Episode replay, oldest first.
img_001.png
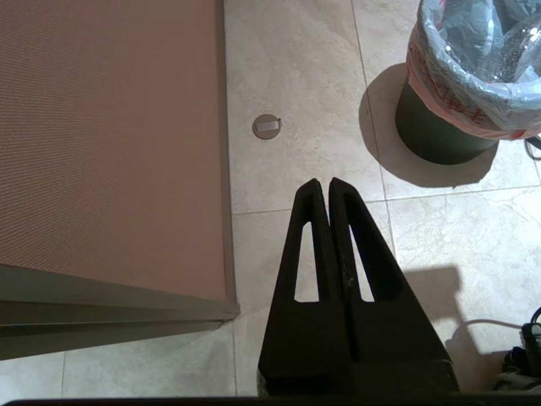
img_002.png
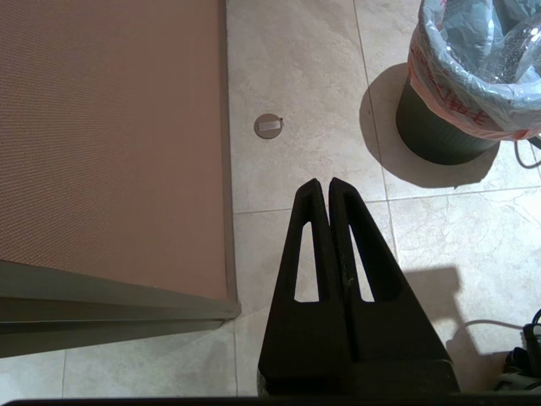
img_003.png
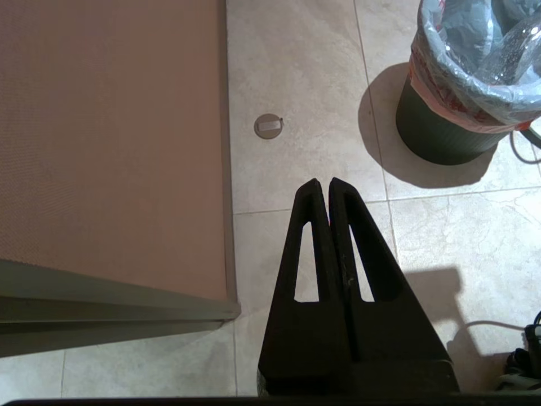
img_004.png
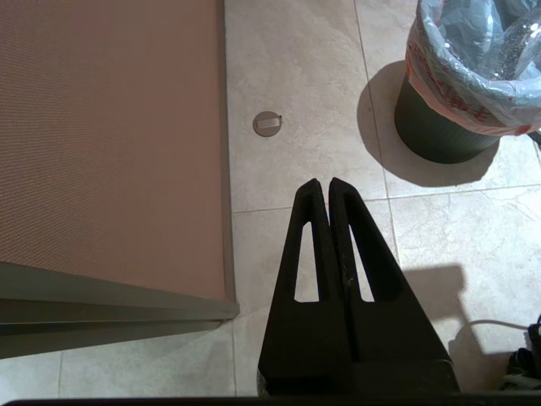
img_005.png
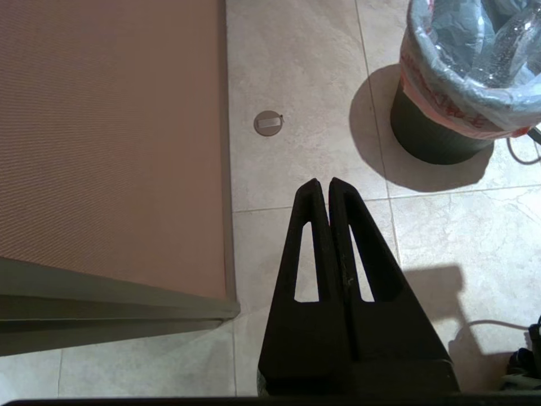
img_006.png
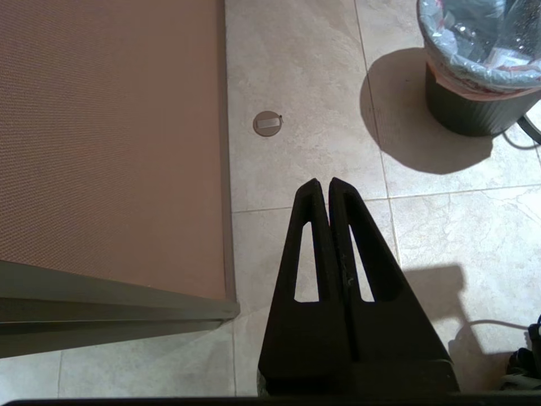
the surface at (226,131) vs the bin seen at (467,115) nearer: bin seen at (467,115)
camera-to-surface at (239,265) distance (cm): 66
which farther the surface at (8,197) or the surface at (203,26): surface at (203,26)
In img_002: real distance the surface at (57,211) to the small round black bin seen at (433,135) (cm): 63
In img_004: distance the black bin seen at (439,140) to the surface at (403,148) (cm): 9
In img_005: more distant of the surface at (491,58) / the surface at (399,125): surface at (399,125)
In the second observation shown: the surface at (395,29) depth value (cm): 86
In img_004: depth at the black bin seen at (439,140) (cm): 65
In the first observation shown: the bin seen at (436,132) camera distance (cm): 64
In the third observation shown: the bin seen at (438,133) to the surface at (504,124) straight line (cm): 16
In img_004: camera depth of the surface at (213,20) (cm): 76
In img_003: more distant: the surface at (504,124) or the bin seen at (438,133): bin seen at (438,133)
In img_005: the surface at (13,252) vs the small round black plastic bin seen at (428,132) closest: surface at (13,252)
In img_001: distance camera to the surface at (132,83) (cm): 32
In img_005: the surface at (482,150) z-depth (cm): 72
